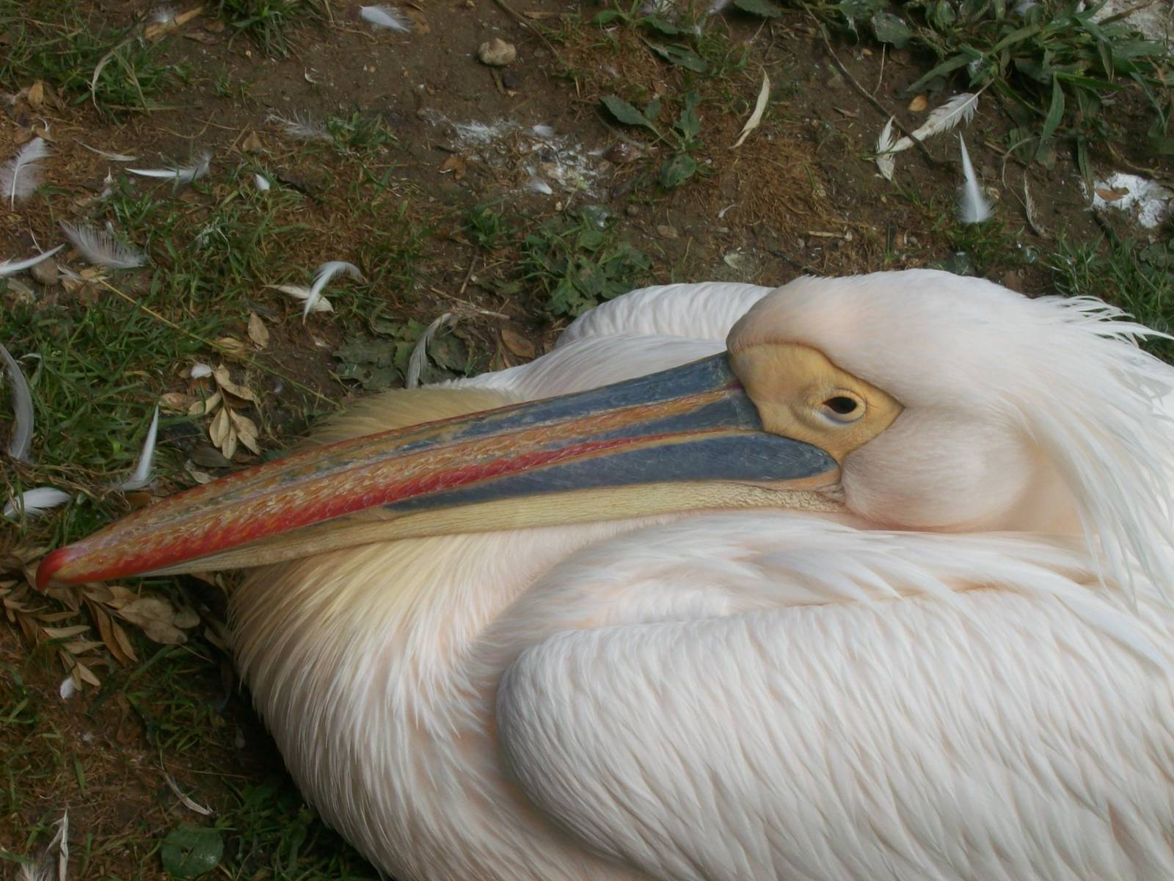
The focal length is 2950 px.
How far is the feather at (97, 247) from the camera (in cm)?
183.2
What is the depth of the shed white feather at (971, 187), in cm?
182.5
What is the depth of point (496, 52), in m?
1.89
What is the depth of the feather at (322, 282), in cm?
181.1
